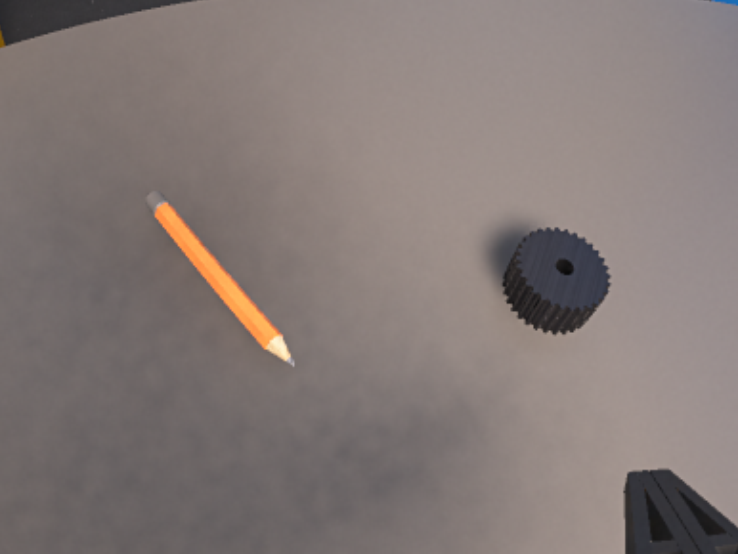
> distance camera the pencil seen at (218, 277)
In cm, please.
19.6 centimeters, roughly.
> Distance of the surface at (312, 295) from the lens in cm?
The depth is 20.4 centimeters.
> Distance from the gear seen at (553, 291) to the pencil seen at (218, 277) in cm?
It comes to 11.5 centimeters.
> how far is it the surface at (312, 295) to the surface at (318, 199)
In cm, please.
It's about 4.5 centimeters.
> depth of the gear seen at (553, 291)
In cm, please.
Looks like 19.3 centimeters.
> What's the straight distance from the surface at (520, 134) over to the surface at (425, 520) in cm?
Roughly 18.4 centimeters in a straight line.
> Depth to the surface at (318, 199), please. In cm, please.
It's about 22.9 centimeters away.
